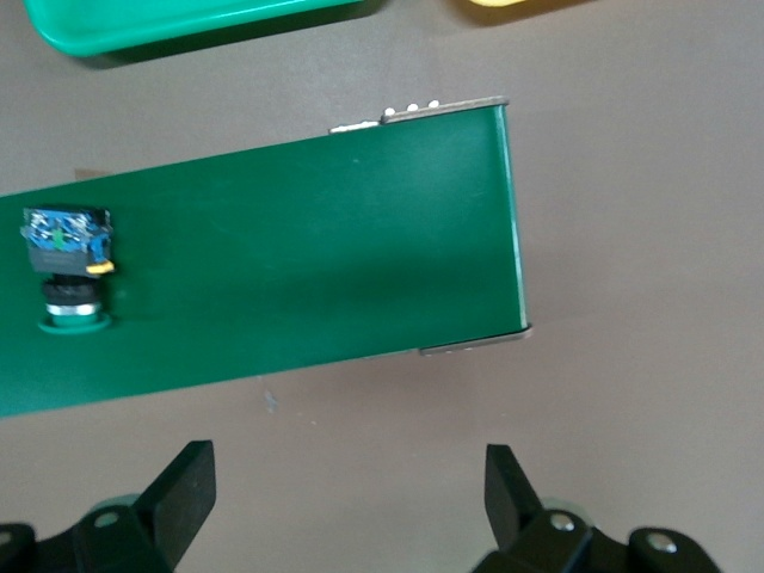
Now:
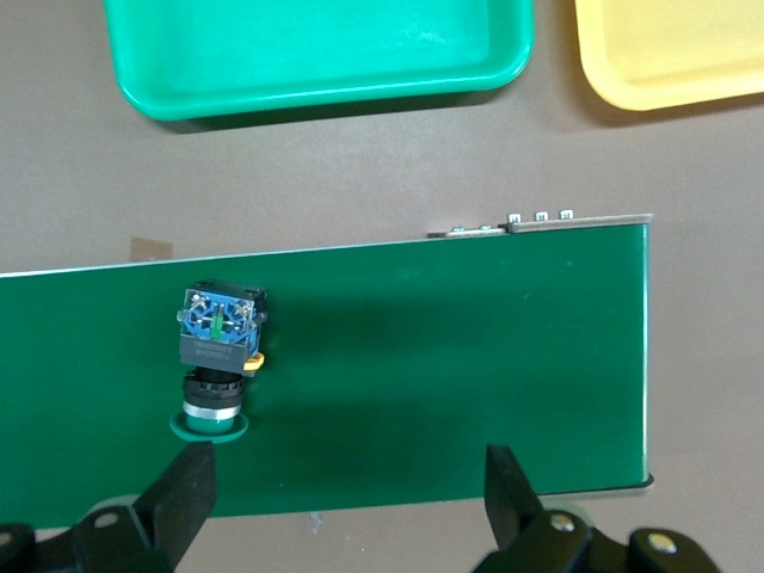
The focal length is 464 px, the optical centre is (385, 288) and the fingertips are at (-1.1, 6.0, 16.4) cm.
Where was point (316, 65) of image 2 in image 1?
out of view
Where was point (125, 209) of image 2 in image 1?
[65, 144]
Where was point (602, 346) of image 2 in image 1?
[474, 217]
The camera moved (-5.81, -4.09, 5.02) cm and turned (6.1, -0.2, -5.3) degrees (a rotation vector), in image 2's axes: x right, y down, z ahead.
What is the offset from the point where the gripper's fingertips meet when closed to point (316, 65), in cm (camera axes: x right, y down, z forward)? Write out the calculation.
Match in image 1: out of view, so can't triangulate
Depth ~ 29.7 cm
Right of the camera = (x - centre x) * depth / focal length = (316 - 385) * 29.7 / 464 = -4.4 cm
Down from the camera = (y - centre y) * depth / focal length = (65 - 288) * 29.7 / 464 = -14.3 cm
Offset = (right, down, depth) - fingertips = (-4.4, -14.3, 29.7) - (-1.1, 6.0, 16.4) = (-3.3, -20.3, 13.3) cm
If I closed now, would that point be between the fingertips? no
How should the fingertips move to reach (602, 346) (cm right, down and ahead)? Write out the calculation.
Match in image 1: (474, 217)
Lens distortion: small
Without the rotation = (474, 217) rotated by (-6.1, 0.2, 5.3) degrees = (479, 275)
Parallax in x = 479 - 602 = -123 px
Pixels from centre = 479 - 385 = 94 px
Depth = (focal length * move right - pixels from centre * move ahead) / parallax = (464 * (-5.81) - 94 * 5.02) / (-123) = (-2695.84 - 471.88) / (-123) = -3167.72 / (-123) = 25.8 cm
Right of the camera ~ 12.2 cm
Down from the camera ~ 3.3 cm
Offset = (right, down, depth) - fingertips = (12.2, 3.3, 25.8) - (-1.1, 6.0, 16.4) = (13.3, -2.7, 9.4) cm
If I closed now, would that point be between the fingertips? no
